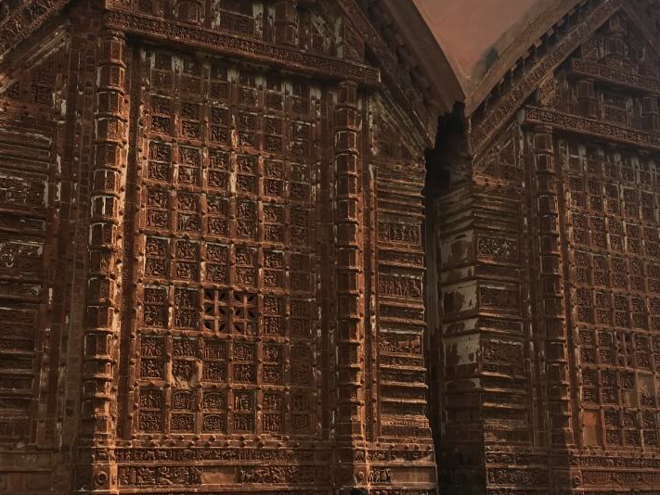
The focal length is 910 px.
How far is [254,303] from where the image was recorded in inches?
387

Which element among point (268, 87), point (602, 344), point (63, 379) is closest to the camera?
point (63, 379)

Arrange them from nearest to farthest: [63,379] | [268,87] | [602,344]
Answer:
[63,379] → [268,87] → [602,344]

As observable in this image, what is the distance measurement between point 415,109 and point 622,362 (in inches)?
176

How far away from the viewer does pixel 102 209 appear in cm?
882

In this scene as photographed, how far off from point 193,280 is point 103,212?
1240 mm

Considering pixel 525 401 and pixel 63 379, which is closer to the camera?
pixel 63 379

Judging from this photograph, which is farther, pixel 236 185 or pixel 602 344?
pixel 602 344

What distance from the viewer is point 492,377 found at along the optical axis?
37.6 feet

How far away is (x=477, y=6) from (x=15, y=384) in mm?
8484

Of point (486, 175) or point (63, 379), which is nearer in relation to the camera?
point (63, 379)

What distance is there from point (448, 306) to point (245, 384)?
134 inches

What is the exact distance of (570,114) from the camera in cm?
1283

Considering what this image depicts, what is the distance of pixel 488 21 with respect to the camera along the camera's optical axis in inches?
497

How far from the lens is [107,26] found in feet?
30.6

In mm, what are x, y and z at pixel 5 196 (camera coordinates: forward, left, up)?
(8507, 3103, 481)

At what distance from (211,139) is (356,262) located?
2153 mm

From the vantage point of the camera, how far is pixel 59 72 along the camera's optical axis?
9.09 meters

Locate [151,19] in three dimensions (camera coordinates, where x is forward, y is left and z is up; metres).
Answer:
(9.61, 1.91, 2.46)

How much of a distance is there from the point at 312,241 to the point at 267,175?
0.90 meters

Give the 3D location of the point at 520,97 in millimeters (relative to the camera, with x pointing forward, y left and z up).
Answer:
(12445, -2556, 2027)

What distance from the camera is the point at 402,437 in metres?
10.3

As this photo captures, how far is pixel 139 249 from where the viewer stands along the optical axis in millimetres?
9196
